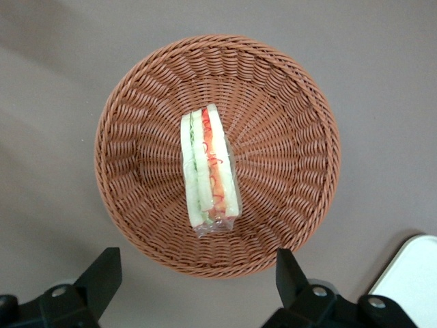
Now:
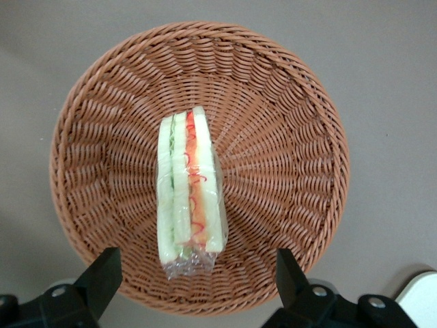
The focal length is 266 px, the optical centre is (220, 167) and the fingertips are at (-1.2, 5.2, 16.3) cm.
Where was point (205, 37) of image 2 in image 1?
[213, 47]
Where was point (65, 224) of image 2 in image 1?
[109, 207]
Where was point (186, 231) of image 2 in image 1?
[209, 201]
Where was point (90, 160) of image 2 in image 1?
[124, 155]
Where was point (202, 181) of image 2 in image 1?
[219, 163]
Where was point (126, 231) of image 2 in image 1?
[156, 212]
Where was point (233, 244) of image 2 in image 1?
[247, 219]
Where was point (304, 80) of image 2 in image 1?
[297, 77]
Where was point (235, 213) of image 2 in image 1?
[247, 192]
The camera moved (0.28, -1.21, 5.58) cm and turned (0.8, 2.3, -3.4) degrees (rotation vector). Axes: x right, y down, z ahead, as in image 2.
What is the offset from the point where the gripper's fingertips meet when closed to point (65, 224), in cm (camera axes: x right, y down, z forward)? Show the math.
Match in image 1: (109, 207)
Lens distortion: small
Corrected for the turn = (109, 207) rotated by (-0.8, -2.3, 3.4) degrees = (94, 204)
Shift in x = 94 − 65 = 29 px
Pixels from centre = 94 − 220 = -126 px
Depth = (focal length × move right − pixels from centre × move ahead) ÷ shift = (266 × 0.28 − (-126) × 5.58) ÷ 29 = (74.48 − (-703.08)) ÷ 29 = 777.56 ÷ 29 = 26.8 cm
Right of the camera ≈ -15.8 cm
Down from the camera ≈ 5.8 cm
From the fingertips = (right, down, depth) − fingertips = (-15.8, 5.8, 26.8) − (-1.2, 5.2, 16.3) = (-14.6, 0.6, 10.5) cm
Would closing now pinch that exact spot? no
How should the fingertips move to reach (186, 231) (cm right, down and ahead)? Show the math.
Match in image 1: (209, 201)
Lens distortion: small
Corrected for the turn = (209, 201) rotated by (-0.8, -2.3, 3.4) degrees = (196, 204)
Shift in y = 204 − 231 = -27 px
Pixels from centre = 204 − 167 = 37 px
Depth = (focal length × move down − pixels from centre × move ahead) ÷ shift = (266 × (-1.21) − 37 × 5.58) ÷ (-27) = (-321.86 − 206.46) ÷ (-27) = -528.32 ÷ (-27) = 19.6 cm
Right of the camera = (x − centre x) × depth ÷ focal length = (186 − 220) × 19.6 ÷ 266 = -2.5 cm
Down from the camera = (y − centre y) × depth ÷ focal length = (231 − 167) × 19.6 ÷ 266 = 4.7 cm
From the fingertips = (right, down, depth) − fingertips = (-2.5, 4.7, 19.6) − (-1.2, 5.2, 16.3) = (-1.3, -0.5, 3.3) cm
Would closing now pinch that exact spot? no
